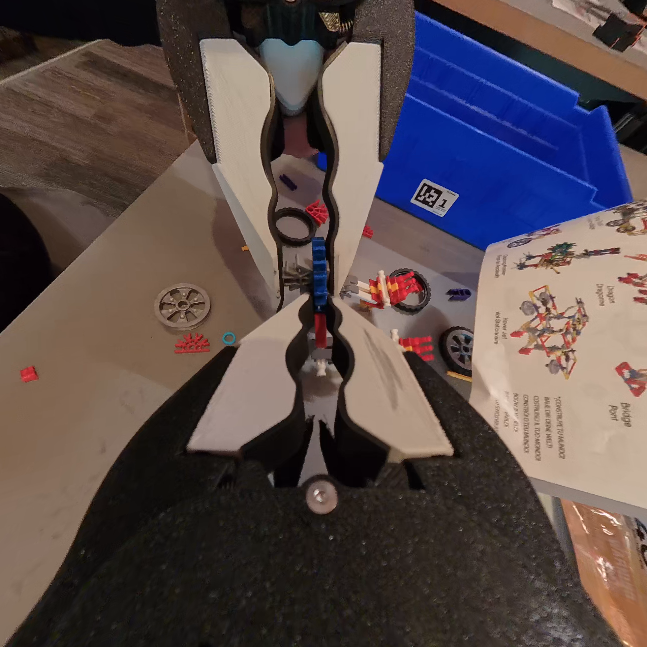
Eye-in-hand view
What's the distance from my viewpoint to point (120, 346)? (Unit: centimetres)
18.7 centimetres.
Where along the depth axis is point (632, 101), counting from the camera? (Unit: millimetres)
542 millimetres.
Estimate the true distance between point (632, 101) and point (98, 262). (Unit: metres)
0.944 metres.
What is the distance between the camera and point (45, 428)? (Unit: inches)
6.2 inches.
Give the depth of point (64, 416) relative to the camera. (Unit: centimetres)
16.2 centimetres.
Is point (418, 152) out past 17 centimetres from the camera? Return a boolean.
True
